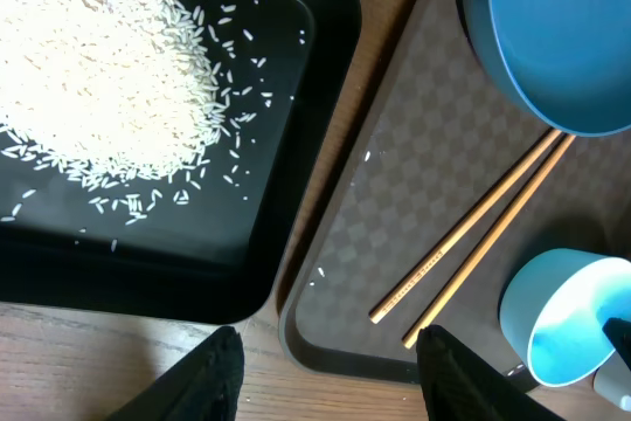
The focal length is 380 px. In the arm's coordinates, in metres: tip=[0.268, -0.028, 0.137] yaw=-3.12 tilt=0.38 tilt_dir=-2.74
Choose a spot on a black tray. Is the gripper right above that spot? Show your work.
Black tray: at (189, 269)
Spot straight below the gripper: (238, 194)
Offset right in the image ≈ -0.032 m
Offset up in the image ≈ -0.045 m
Image right, in the arm's axes = (cos(yaw), sin(yaw)) = (cos(-3.12), sin(-3.12)) = (-1.000, -0.022)
Image up, in the arm's axes = (-sin(yaw), cos(yaw)) = (0.022, -1.000)
Move = offset right * image right + offset up * image up = -0.032 * (-1.000, -0.022) + (-0.045) * (0.022, -1.000) = (0.031, 0.046) m
Goal = tip + move = (0.268, -0.028) + (0.031, 0.046) = (0.299, 0.018) m
Length of the move = sqrt(0.031^2 + 0.046^2) = 0.055 m
Lined up (within 0.02 m)? 0.055 >= 0.02, so no
